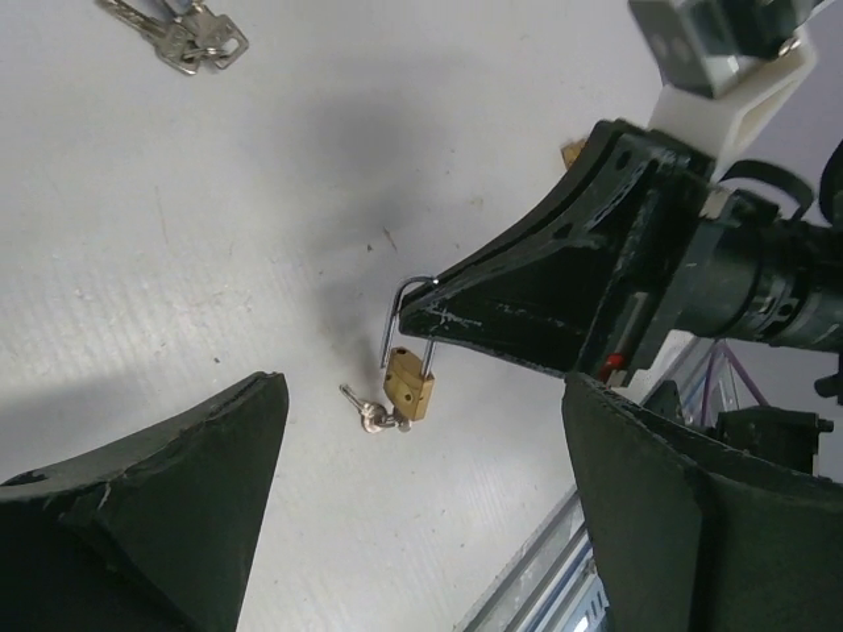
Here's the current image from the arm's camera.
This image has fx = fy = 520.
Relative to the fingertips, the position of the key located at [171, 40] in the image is higher.
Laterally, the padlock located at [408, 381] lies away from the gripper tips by 7 mm left.
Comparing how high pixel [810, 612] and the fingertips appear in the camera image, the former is lower.
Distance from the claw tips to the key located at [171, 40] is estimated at 182 mm.
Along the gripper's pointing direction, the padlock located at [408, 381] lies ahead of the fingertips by 59 mm.
